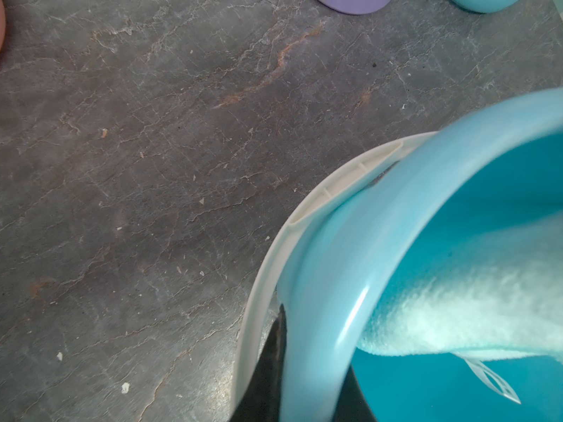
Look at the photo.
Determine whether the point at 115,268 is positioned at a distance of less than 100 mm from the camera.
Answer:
no
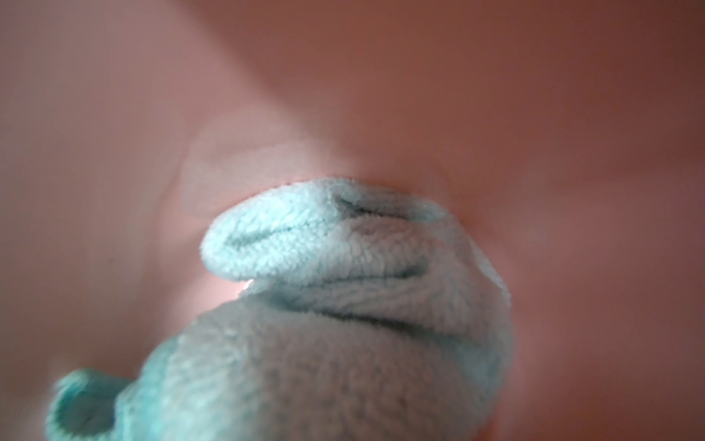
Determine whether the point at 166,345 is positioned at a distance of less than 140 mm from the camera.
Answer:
yes
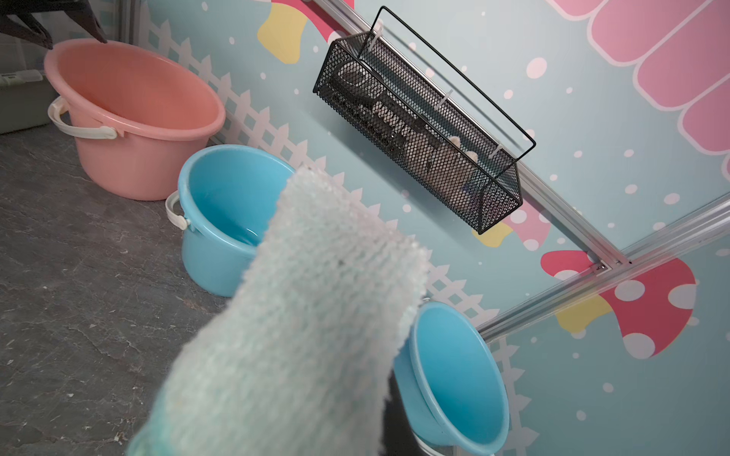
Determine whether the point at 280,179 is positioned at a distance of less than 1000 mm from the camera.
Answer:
yes
